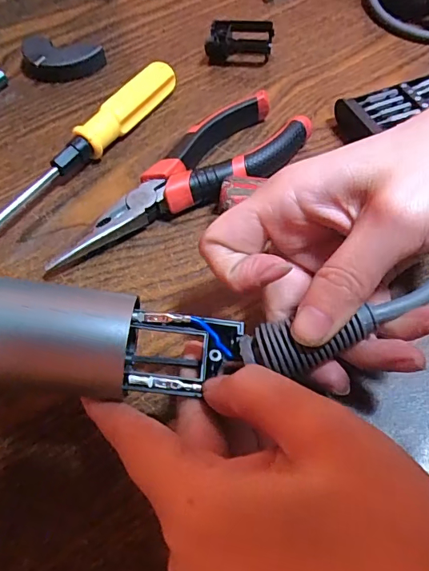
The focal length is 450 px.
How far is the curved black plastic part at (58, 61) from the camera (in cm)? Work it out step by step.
Endpoints: (21, 51), (106, 63)
True size ≈ 6.0 cm
Size in pixels = √((106 − 21)² + (63 − 51)²) = 86 px
Depth = focal length × true size / size in pixels = 450 × 6.0 / 86 = 31.4 cm
